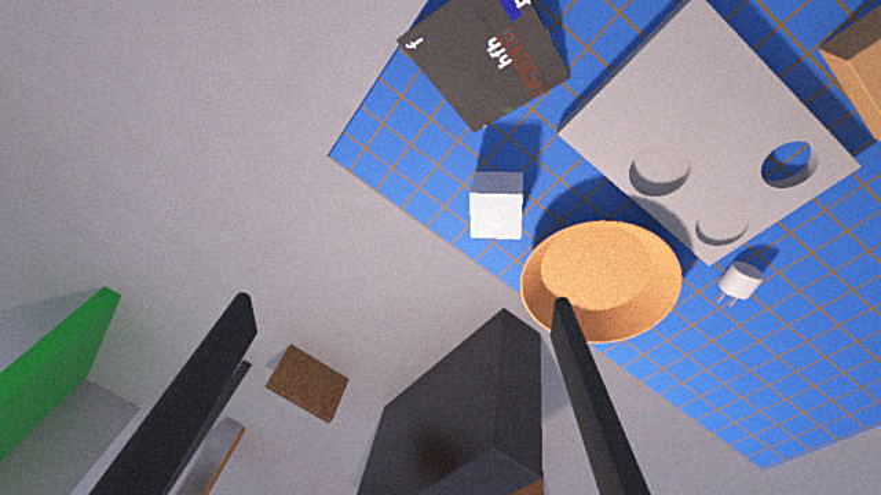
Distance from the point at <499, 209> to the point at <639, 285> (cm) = 18.2
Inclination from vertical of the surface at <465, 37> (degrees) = 65
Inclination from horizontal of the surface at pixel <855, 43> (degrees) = 90
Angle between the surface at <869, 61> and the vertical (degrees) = 90
